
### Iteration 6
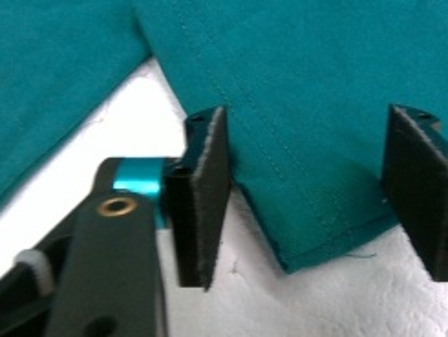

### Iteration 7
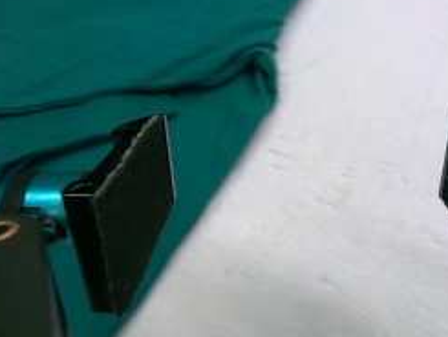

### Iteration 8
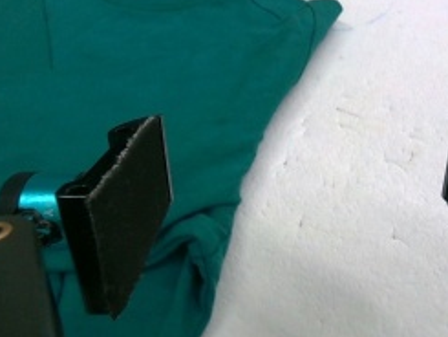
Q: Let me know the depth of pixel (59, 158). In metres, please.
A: around 0.208 m
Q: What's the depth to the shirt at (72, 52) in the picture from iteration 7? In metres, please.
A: around 0.295 m
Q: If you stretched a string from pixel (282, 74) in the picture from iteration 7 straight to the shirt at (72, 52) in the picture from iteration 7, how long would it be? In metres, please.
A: around 0.152 m
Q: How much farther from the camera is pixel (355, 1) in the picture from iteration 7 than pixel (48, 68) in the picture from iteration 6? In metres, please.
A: 0.183 m
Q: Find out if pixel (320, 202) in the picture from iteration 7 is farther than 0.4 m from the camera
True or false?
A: false
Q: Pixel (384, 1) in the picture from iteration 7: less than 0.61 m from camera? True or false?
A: true
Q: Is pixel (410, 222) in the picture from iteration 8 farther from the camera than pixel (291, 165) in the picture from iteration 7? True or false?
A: false
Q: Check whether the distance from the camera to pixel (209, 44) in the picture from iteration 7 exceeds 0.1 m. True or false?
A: true
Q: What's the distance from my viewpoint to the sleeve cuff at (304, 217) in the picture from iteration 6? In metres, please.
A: around 0.099 m
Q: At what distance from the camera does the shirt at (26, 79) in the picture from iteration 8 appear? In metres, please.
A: around 0.252 m
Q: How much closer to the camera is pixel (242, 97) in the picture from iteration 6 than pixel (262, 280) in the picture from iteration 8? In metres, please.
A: 0.036 m
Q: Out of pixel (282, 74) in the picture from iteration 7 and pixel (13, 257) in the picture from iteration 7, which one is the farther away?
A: pixel (282, 74) in the picture from iteration 7
